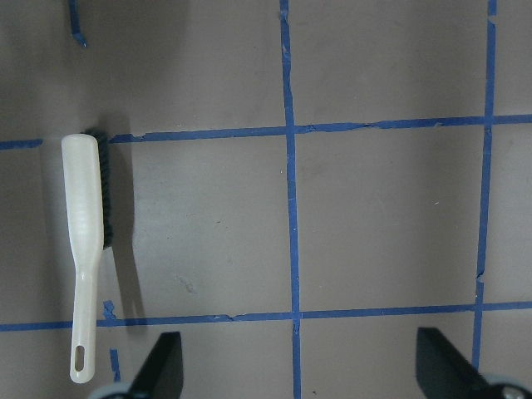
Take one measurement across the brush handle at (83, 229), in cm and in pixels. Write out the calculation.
Real size ≈ 26.9 cm
Edge pixels: (80, 134), (89, 379)
Size in pixels = √((89 - 80)² + (379 - 134)²) = 245 px
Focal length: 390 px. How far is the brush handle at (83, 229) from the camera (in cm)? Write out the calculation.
Distance from the camera = focal length × real size / size in pixels = 390 × 26.9 / 245 = 42.8 cm
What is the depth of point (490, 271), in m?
0.493
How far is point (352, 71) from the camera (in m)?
0.452
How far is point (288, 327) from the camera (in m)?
0.509
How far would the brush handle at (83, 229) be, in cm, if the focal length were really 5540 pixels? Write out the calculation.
Distance from the camera = focal length × real size / size in pixels = 5540 × 26.9 / 245 = 608.3 cm
